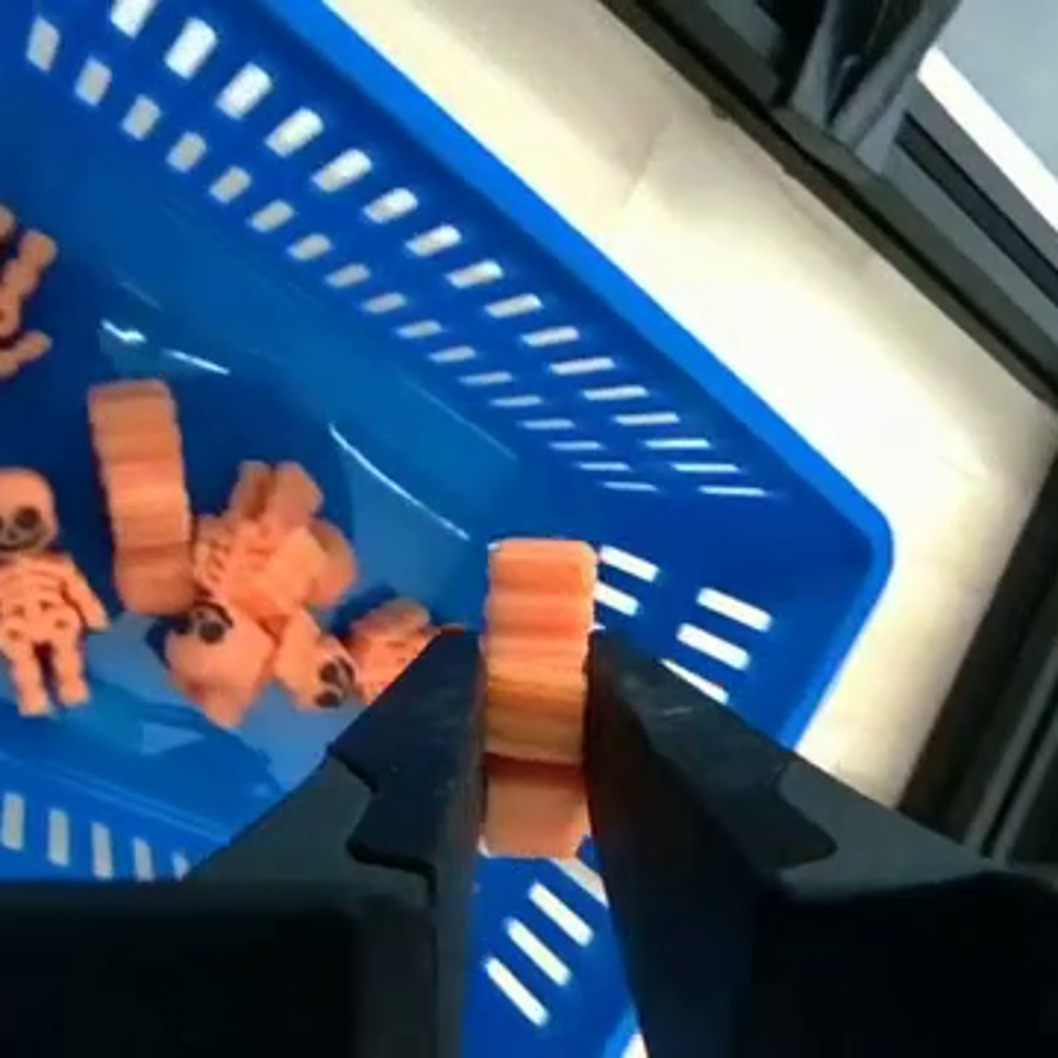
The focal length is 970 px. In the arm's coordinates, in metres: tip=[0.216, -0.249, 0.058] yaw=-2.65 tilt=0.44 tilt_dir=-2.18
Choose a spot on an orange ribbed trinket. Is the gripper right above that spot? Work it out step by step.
Orange ribbed trinket: at (536, 636)
Going straight down, the gripper lands at: (375, 572)
Gap right in the image ≈ -0.006 m (as if seen from straight overhead; perspective puts the point's pixel right of the landing spot)
Gap up in the image ≈ 0.009 m (as if seen from straight overhead; perspective puts the point's pixel below the landing spot)
Image right, in the arm's axes = (cos(yaw), sin(yaw)) = (cos(-2.65), sin(-2.65)) = (-0.882, -0.472)
Image up, in the arm's axes = (-sin(yaw), cos(yaw)) = (0.472, -0.882)
Move = gap right × image right + gap up × image up = -0.006 × (-0.882, -0.472) + 0.009 × (0.472, -0.882) = (0.010, -0.005) m
Target = tip + move = (0.216, -0.249) + (0.010, -0.005) = (0.226, -0.254) m
Length of the move = √(0.010² + (-0.005)²) = 0.011 m
Lined up (within 0.02 m)? 0.011 < 0.02, so yes
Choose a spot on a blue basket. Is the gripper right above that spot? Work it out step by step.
Blue basket: at (759, 515)
Going straight down, the gripper lands at: (375, 572)
Gap right in the image ≈ 0.053 m
Gap up in the image ≈ 0.012 m
Image right, in the arm's axes = (cos(yaw), sin(yaw)) = (cos(-2.65), sin(-2.65)) = (-0.882, -0.472)
Image up, in the arm's axes = (-sin(yaw), cos(yaw)) = (0.472, -0.882)
Move = gap right × image right + gap up × image up = 0.053 × (-0.882, -0.472) + 0.012 × (0.472, -0.882) = (-0.041, -0.036) m
Target = tip + move = (0.216, -0.249) + (-0.041, -0.036) = (0.175, -0.285) m
Length of the move = √((-0.041)² + (-0.036)²) = 0.055 m
Lined up (within 0.02 m)? 0.055 ≥ 0.02, so no
